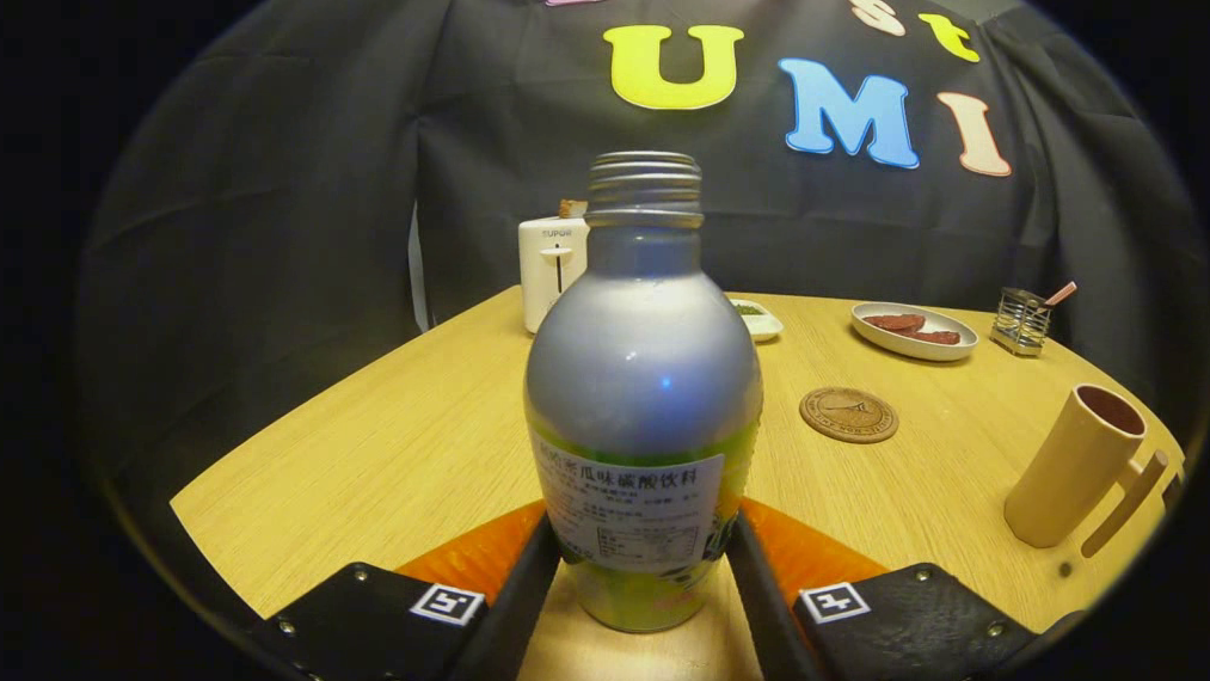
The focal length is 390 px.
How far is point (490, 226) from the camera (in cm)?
75.5
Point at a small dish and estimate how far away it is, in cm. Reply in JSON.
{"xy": [760, 319], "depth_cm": 49.9}
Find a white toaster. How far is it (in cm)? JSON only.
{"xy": [553, 269], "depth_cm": 40.9}
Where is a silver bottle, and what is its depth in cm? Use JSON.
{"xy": [644, 382], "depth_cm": 8.0}
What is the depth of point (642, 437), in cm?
8.0
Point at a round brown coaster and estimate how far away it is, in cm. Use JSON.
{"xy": [848, 416], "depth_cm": 29.1}
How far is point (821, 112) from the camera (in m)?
0.640
